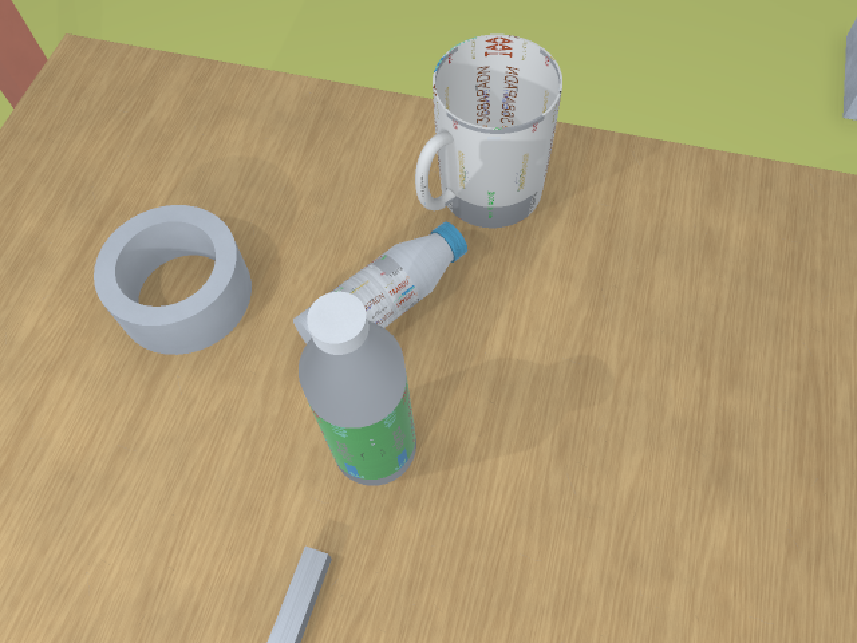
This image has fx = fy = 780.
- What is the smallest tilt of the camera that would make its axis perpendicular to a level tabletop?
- 28 degrees
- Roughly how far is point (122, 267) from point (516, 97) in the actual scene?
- 33.9 centimetres
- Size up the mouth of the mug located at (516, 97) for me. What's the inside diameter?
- 9.0 centimetres
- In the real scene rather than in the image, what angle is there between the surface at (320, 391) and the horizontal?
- 66 degrees
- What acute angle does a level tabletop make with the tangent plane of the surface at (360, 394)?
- 66 degrees
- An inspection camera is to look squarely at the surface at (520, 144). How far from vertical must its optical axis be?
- 89 degrees
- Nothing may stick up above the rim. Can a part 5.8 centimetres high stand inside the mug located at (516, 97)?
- yes
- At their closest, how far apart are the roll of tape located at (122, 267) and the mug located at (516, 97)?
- 14.4 centimetres
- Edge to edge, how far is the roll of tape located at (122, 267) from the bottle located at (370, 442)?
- 11.9 centimetres
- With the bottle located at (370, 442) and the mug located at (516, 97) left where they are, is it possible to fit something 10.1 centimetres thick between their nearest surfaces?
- yes
